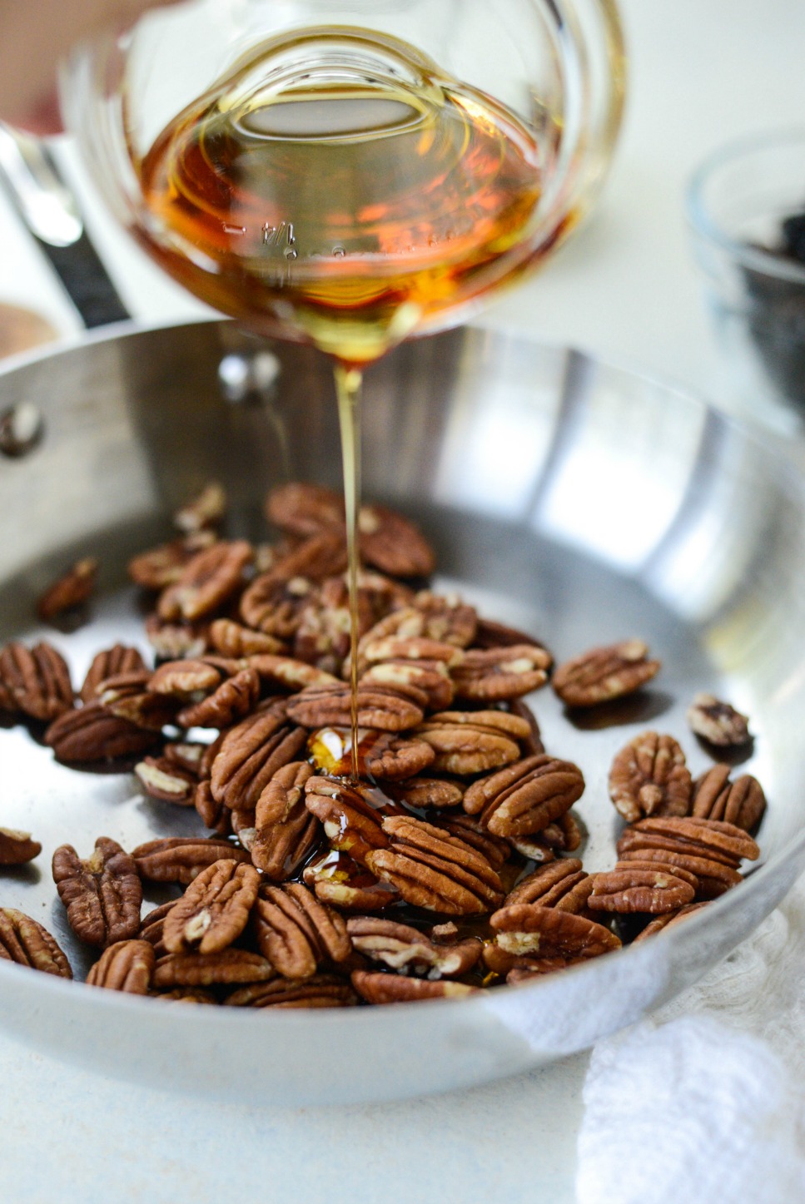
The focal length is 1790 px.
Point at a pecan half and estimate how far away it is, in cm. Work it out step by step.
Pixel: (340, 708)
Endpoints: (288, 705), (423, 713)
Span in pixels = sqrt((423 - 288)^2 + (713 - 705)^2) = 135 px
Actual span ≈ 3.0 cm
Depth = focal length * actual span / span in pixels = 1790 * 3.0 / 135 = 39.8 cm
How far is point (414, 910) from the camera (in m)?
0.363
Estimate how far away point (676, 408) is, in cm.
45.9
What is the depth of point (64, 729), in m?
0.407
